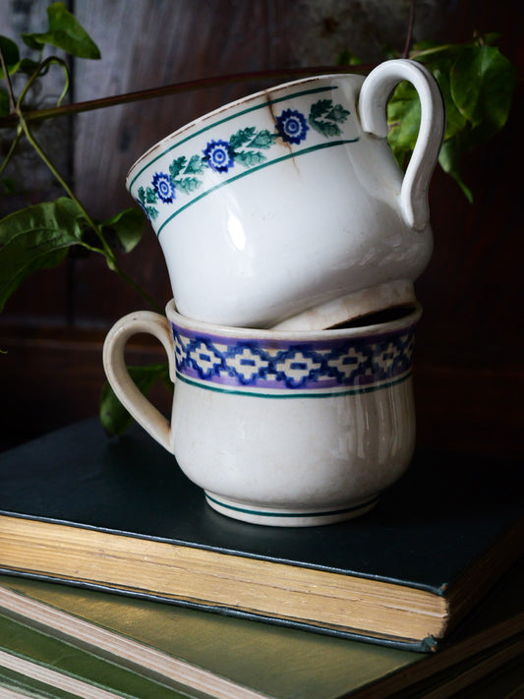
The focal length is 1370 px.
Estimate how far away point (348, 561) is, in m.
0.46
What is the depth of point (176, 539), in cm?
47.3
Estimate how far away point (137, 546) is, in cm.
47.9
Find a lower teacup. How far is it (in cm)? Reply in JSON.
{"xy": [280, 413], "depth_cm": 46.7}
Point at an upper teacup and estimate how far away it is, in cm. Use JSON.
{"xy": [294, 201], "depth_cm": 44.2}
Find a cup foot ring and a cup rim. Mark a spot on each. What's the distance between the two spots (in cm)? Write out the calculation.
Cup foot ring: at (287, 512), depth: about 48.4 cm
Cup rim: at (295, 334), depth: about 45.5 cm
Offset across the image: about 6.3 cm
Depth offset = 48.4 - 45.5 = 2.9 cm
Total distance = sqrt(offset across the image^2 + depth offset^2) = sqrt(6.3^2 + 2.9^2) = 6.9 cm
